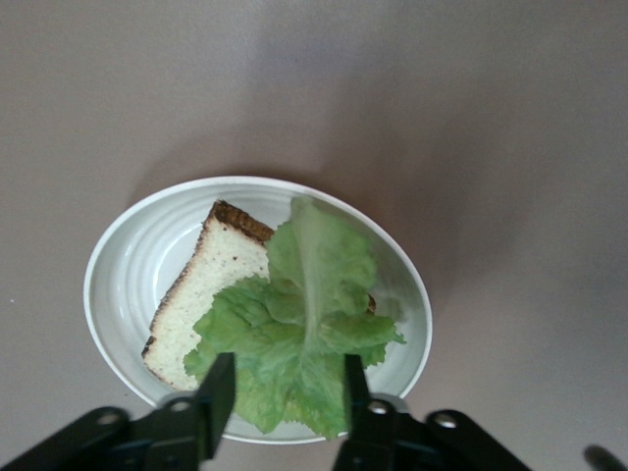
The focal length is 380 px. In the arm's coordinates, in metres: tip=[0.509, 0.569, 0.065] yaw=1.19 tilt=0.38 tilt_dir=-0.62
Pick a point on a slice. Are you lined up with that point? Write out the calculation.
Slice: at (201, 294)
Where the gripper would land: (294, 359)
Offset right in the picture ≈ -0.060 m
Offset up in the picture ≈ 0.000 m
Picture right, in the arm's axes = (cos(yaw), sin(yaw)) = (cos(1.19), sin(1.19)) = (0.372, 0.928)
Picture up, in the arm's axes = (-sin(yaw), cos(yaw)) = (-0.928, 0.372)
Move = offset right × picture right + offset up × picture up = -0.060 × (0.372, 0.928) + 0.000 × (-0.928, 0.372) = (-0.022, -0.056) m
Target = tip + move = (0.509, 0.569) + (-0.022, -0.056) = (0.487, 0.513) m
Distance to move = √((-0.022)² + (-0.056)²) = 0.060 m
Lined up (within 0.02 m)? 0.060 ≥ 0.02, so no
